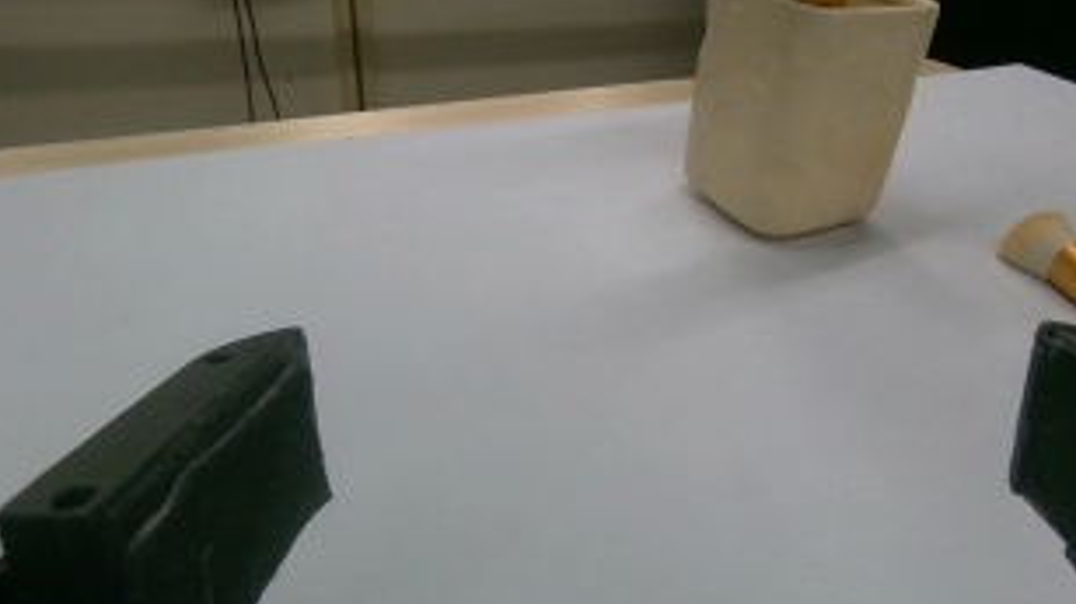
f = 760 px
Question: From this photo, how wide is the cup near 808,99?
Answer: Probably around 9.7 centimetres.

